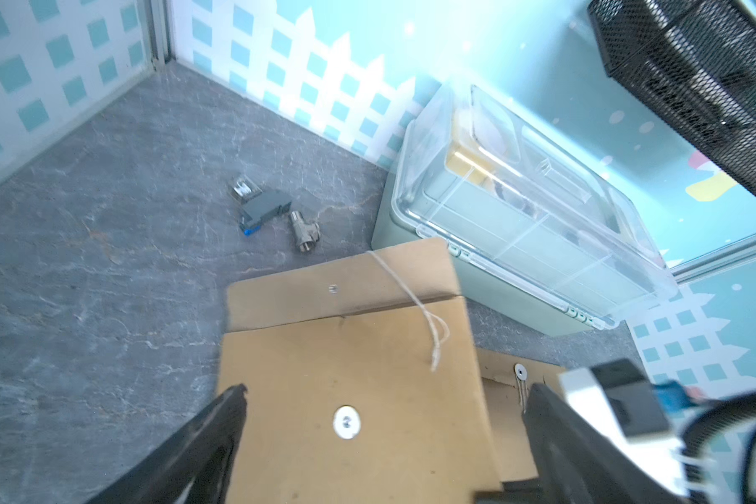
Input: Is the white round button further left than the gripper is? True or false?
Output: True
Input: How far should I advance the hand so its fingertips are level with the white round button?
Output: Around 8.1cm
